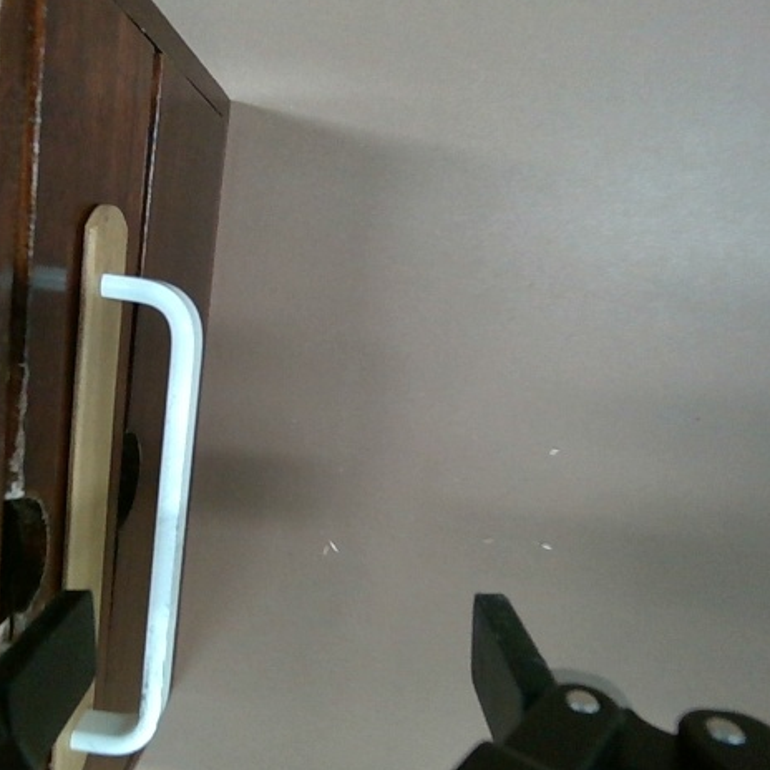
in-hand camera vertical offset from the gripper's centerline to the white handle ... down 7cm
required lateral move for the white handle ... left
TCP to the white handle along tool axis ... 6cm
